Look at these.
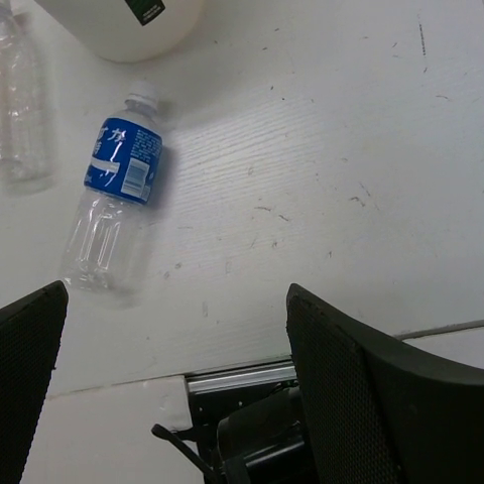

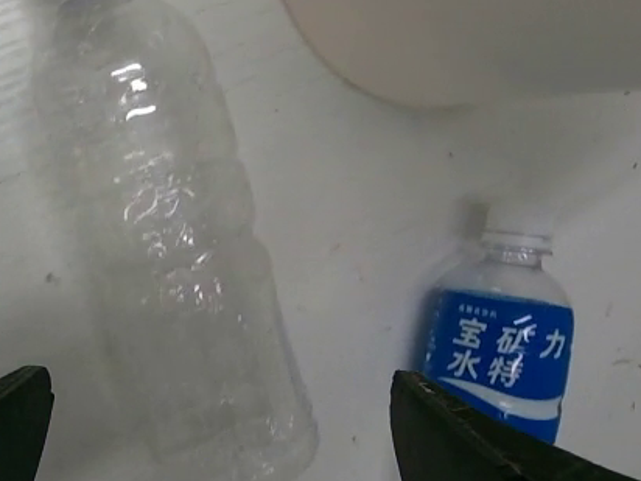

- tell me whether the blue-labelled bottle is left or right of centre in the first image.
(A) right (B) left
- (B)
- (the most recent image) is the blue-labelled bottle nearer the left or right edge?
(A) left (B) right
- (B)
